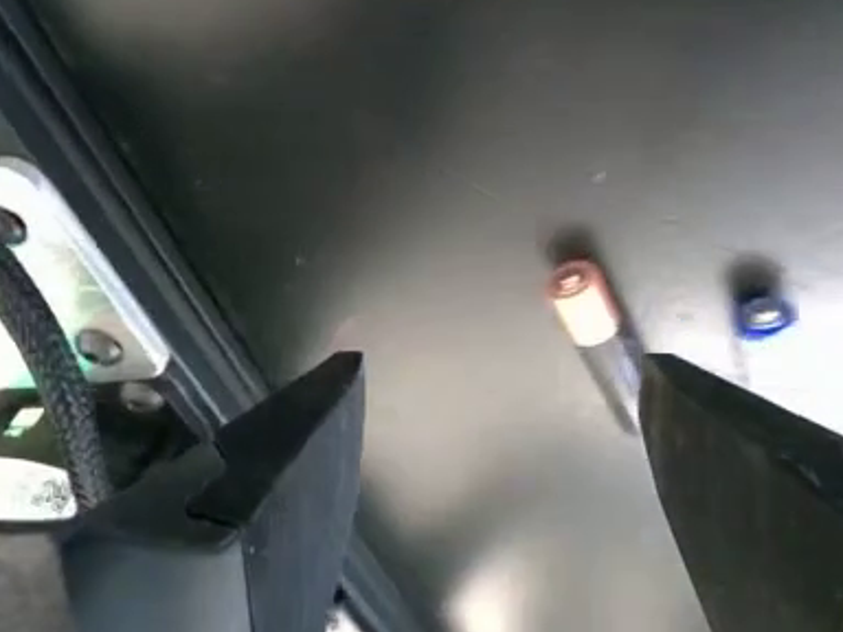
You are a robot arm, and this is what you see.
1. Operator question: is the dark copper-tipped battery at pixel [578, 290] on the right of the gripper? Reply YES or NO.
YES
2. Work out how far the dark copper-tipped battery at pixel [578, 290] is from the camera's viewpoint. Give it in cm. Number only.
13
